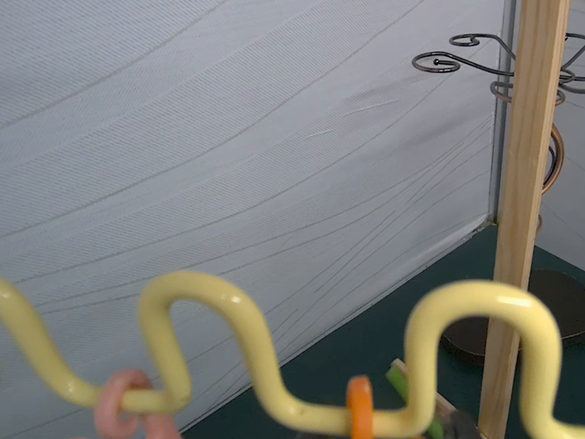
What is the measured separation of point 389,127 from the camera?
0.534m

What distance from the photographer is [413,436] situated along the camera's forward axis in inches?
3.48

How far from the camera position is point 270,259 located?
521 millimetres

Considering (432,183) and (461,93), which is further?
(432,183)

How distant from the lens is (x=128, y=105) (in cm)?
38.8

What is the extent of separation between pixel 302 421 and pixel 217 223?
389 millimetres

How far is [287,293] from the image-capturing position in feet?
1.814

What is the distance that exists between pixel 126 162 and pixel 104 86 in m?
0.062

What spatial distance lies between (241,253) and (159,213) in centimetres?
9.8

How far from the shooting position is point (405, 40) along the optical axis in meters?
0.492

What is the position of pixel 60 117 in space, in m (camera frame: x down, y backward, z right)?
(-0.074, -0.371, -0.169)

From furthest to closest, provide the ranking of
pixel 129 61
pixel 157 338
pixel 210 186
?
1. pixel 210 186
2. pixel 129 61
3. pixel 157 338

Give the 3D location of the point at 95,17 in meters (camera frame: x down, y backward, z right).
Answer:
(-0.142, -0.352, -0.140)

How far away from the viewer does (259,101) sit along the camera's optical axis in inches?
17.30

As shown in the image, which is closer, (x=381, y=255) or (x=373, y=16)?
(x=373, y=16)

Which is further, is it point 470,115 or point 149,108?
point 470,115

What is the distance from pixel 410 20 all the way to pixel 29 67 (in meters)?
0.368

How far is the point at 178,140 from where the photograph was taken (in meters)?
0.419

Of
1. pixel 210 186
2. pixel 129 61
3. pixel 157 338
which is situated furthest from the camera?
pixel 210 186

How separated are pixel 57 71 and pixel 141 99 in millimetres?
58

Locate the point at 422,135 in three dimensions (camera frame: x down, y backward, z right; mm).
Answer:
(-110, -569, 183)

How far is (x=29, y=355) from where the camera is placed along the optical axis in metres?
0.113

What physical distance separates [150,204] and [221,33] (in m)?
0.158
